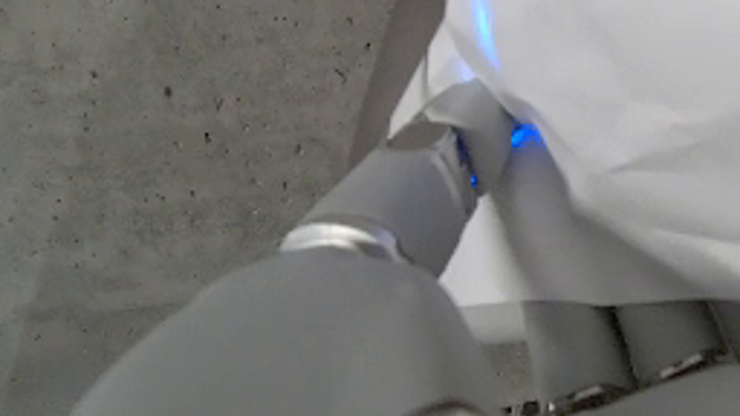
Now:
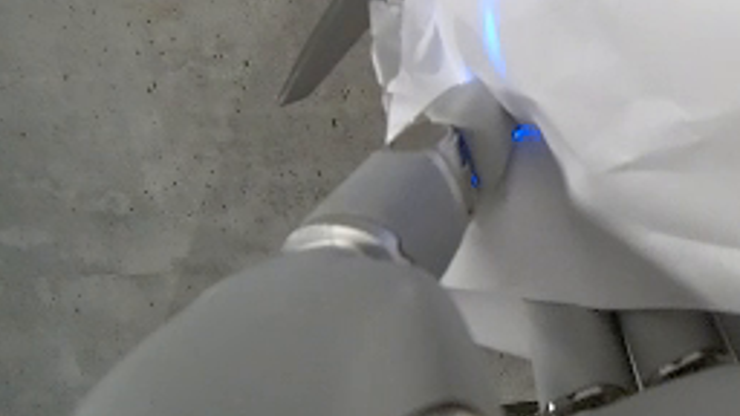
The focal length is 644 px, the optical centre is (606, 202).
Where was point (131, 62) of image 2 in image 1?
out of view
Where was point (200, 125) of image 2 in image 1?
[40, 149]
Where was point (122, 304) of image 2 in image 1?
out of view
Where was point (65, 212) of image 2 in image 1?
out of view
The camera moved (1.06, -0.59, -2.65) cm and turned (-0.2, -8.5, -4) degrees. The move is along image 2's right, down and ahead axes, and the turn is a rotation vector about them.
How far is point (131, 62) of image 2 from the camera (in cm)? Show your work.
Same point in image 1: out of view, so can't triangulate
Depth ≈ 77.2 cm
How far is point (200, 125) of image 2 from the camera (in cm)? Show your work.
Same point in image 1: (40, 149)
Lens distortion: small
Without the rotation = (40, 149) rotated by (0.2, 8.5, 4) degrees = (195, 120)
Parallax in x = 195 - 200 = -5 px, too small to triangulate
Depth ≈ 79.6 cm
